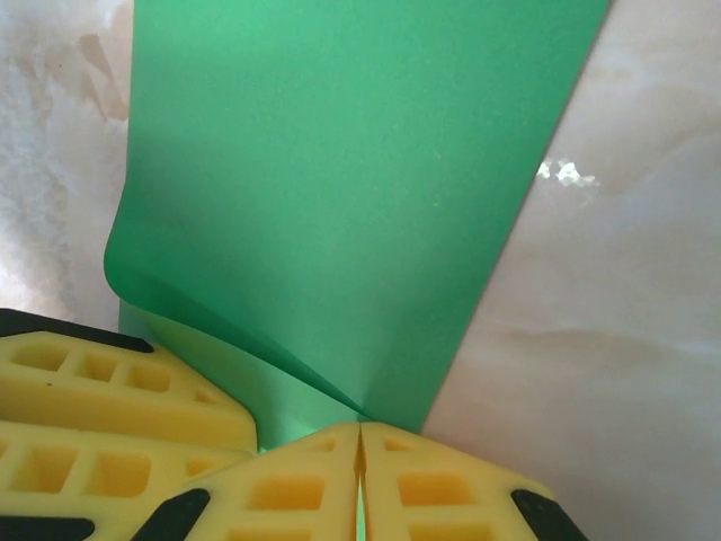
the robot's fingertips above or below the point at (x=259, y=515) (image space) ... Above.
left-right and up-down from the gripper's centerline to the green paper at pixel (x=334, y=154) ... Left by 5 mm, up by 57 mm.
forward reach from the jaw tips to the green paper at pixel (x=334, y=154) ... 12 mm.
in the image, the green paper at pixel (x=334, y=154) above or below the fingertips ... Above.
